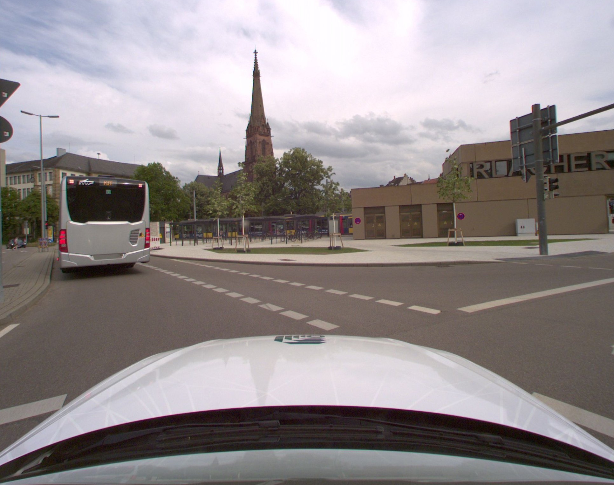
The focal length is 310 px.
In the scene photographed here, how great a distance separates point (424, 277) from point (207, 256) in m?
11.2

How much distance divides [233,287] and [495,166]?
24.9 metres

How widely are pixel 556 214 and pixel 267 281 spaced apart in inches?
1003

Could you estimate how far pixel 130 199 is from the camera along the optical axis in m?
9.70

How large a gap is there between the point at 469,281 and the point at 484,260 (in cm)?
449

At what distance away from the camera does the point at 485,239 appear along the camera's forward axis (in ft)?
75.0

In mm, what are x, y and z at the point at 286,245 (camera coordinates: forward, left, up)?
(27160, 1856, -238)

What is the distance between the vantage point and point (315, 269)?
1058 cm

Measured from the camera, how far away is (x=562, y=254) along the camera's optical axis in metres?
13.0

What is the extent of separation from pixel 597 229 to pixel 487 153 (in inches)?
365

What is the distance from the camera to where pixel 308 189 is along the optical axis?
237 ft

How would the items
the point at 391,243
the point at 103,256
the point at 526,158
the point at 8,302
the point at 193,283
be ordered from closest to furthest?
the point at 8,302 < the point at 193,283 < the point at 103,256 < the point at 526,158 < the point at 391,243

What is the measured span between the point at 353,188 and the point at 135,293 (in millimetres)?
22704

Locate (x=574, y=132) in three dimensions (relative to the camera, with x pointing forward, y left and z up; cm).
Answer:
(2322, -1986, 812)

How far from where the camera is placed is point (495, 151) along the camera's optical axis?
24580mm

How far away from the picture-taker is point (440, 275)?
28.2 feet

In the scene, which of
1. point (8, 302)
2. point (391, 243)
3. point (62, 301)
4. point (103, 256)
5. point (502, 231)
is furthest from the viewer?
point (502, 231)

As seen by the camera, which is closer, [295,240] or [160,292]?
[160,292]

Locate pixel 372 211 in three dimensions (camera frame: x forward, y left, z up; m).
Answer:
(27.63, -5.79, 2.76)

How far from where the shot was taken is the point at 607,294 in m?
5.99

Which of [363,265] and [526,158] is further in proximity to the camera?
[526,158]

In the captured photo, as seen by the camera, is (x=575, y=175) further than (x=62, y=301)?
Yes

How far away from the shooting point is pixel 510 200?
80.8 feet
